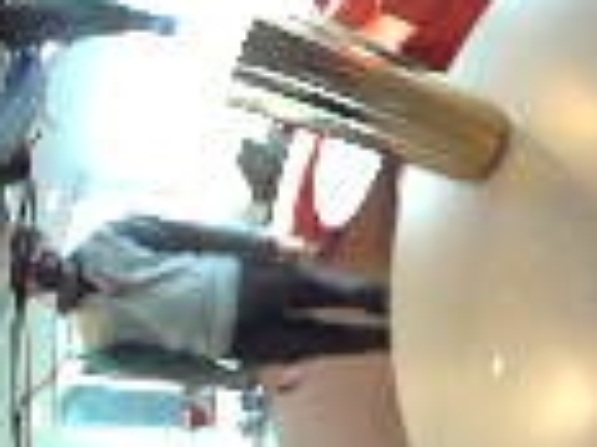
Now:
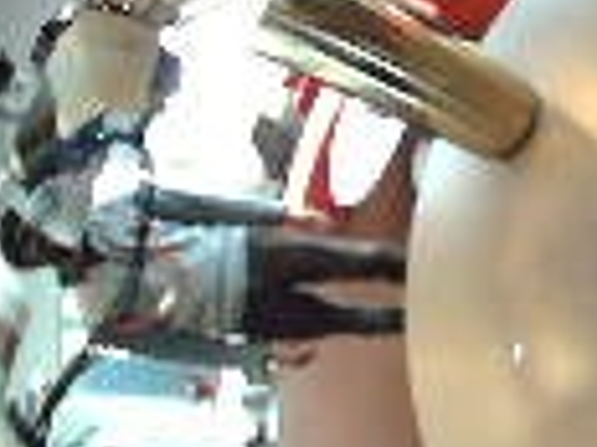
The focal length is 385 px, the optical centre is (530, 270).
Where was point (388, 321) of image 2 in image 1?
[376, 340]
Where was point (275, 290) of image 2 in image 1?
[264, 316]
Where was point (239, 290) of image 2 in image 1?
[229, 317]
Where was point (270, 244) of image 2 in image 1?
[257, 271]
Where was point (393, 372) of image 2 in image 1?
[384, 391]
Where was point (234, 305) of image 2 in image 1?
[225, 332]
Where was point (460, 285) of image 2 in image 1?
[443, 304]
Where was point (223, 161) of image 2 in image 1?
[205, 189]
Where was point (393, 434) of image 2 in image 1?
out of view
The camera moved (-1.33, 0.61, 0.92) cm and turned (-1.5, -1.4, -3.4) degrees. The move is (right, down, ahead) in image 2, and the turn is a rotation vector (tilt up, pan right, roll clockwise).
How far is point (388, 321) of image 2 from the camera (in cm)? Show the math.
Same point in image 1: (376, 340)
Lens distortion: too large to triangulate
Estimated depth: about 140.8 cm
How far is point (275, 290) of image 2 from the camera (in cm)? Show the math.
Same point in image 1: (264, 316)
Lens distortion: too large to triangulate
Estimated depth: about 103.9 cm
